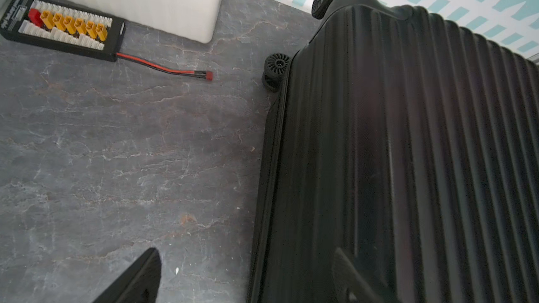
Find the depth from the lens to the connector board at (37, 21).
0.297 m from the camera.
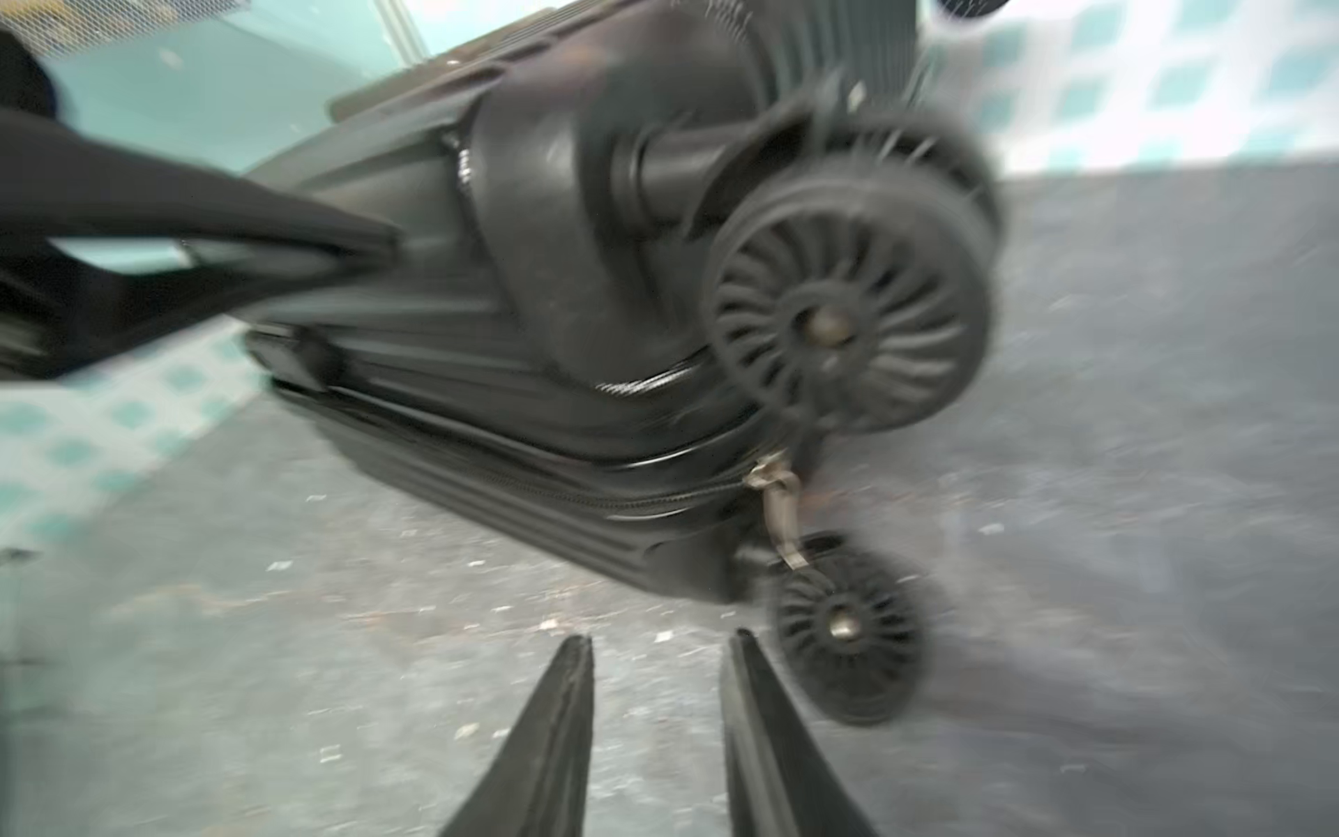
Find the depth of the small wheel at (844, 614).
0.187 m from the camera.
